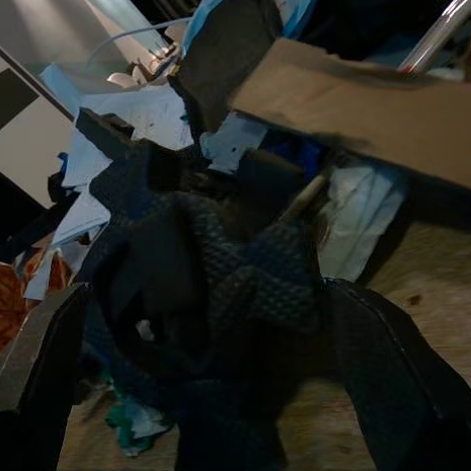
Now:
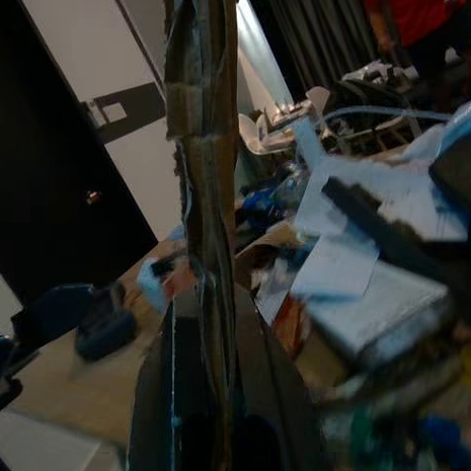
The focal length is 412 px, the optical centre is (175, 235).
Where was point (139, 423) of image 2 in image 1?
on the gripper
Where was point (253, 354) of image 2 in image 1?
on the gripper
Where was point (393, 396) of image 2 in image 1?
hidden
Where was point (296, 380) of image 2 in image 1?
on the gripper
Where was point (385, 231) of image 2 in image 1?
[129, 156]
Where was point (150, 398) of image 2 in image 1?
on the gripper
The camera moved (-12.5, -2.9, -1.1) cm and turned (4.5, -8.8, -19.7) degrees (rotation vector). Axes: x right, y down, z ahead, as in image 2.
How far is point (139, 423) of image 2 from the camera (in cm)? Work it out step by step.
In image 1: it moves with the camera, so can't triangulate
Depth by eye ≈ 6.7 cm
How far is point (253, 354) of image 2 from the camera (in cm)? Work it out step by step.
In image 1: it moves with the camera, so can't triangulate
Depth by eye ≈ 7.4 cm
